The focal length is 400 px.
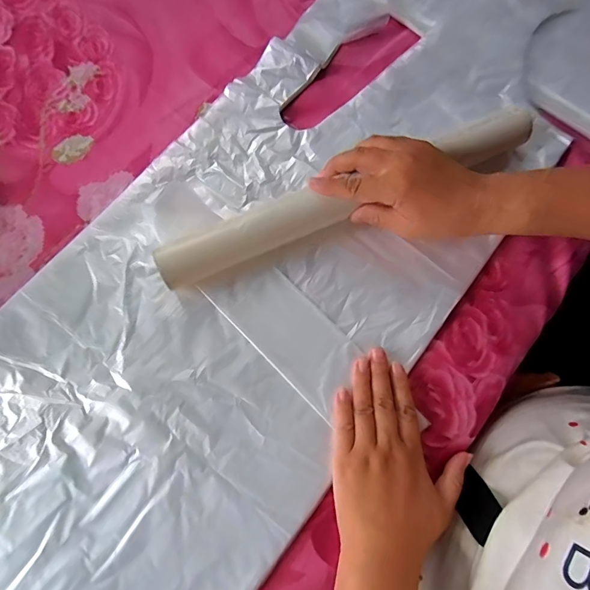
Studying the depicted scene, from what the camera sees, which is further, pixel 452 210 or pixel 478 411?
pixel 478 411

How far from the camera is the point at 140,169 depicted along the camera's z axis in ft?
1.28

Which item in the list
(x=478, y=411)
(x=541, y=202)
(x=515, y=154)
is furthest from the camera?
(x=515, y=154)

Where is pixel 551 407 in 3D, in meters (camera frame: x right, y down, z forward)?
(0.226, 0.099, 0.350)

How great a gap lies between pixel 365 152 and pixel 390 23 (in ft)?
0.71

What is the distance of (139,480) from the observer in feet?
1.02

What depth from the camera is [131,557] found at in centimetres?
29.6

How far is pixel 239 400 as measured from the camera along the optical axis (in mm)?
328

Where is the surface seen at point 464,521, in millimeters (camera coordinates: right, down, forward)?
(132, 178, 312)

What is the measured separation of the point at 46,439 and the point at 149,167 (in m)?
0.25

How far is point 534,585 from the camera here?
0.690 feet

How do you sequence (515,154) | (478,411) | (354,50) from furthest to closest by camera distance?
1. (354,50)
2. (515,154)
3. (478,411)

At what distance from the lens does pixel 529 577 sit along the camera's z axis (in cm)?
21.7

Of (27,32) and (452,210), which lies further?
(27,32)

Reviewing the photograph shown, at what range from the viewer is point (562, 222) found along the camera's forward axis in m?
0.30

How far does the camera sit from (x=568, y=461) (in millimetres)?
287

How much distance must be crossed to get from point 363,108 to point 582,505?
368 mm

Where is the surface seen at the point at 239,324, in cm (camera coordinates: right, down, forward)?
(-4.8, 2.5, 34.5)

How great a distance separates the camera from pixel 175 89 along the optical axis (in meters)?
0.41

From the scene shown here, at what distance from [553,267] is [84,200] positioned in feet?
1.46

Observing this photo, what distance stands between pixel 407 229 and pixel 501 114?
0.15 m

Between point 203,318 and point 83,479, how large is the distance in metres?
0.15

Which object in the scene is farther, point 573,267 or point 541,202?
point 573,267
